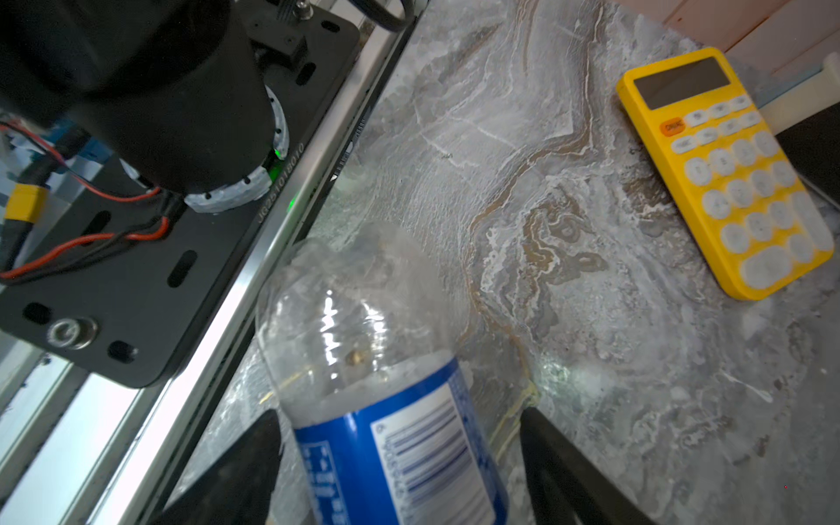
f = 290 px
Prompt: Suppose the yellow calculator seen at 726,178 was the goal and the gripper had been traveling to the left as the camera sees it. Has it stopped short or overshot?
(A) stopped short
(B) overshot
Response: (B)

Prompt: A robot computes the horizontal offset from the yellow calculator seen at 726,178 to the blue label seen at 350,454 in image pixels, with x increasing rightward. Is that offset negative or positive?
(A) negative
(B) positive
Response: (A)

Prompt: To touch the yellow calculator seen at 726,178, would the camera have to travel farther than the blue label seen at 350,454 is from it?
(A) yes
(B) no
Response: (A)

